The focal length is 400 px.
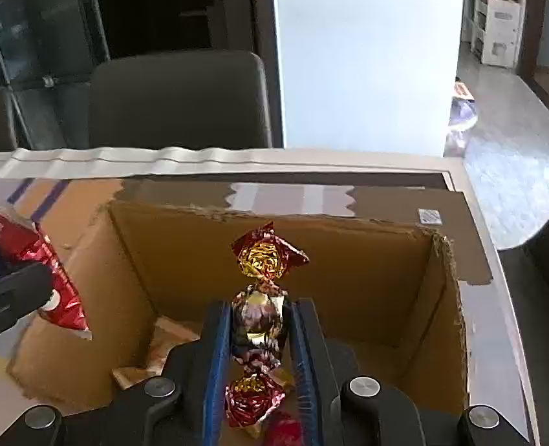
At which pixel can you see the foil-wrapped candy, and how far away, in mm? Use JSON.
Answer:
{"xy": [261, 315], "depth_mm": 110}

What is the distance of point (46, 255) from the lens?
0.14 m

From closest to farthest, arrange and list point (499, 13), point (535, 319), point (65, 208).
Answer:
point (65, 208), point (535, 319), point (499, 13)

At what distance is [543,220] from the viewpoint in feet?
4.86

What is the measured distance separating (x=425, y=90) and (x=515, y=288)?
0.83 meters

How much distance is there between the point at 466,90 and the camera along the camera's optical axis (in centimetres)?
188.6

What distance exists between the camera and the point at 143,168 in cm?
58.8

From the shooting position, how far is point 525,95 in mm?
2455

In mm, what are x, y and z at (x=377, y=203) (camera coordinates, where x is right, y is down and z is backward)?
(131, -23, -494)

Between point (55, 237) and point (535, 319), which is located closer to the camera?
point (55, 237)

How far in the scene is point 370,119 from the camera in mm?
1349

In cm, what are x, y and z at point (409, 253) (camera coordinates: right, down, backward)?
(8.6, 2.0, -24.4)

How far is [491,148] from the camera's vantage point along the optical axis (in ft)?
6.31

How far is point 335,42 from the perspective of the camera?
1.18 m

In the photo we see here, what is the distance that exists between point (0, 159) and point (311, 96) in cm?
99.8

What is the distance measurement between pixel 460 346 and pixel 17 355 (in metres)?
0.23

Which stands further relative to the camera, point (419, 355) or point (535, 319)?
point (535, 319)

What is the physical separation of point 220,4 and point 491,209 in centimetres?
141.7
